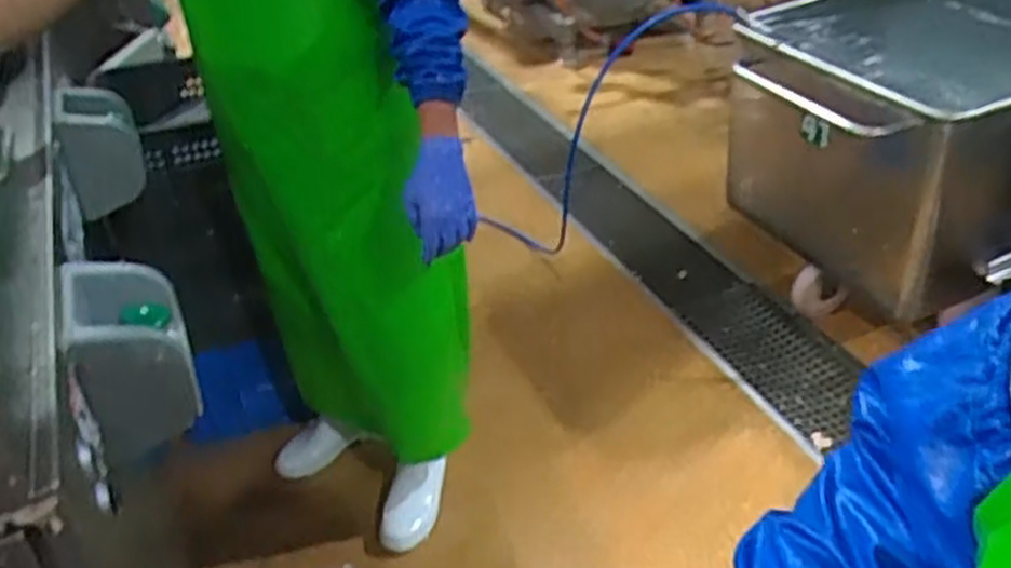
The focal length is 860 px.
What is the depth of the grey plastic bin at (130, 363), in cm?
89.0
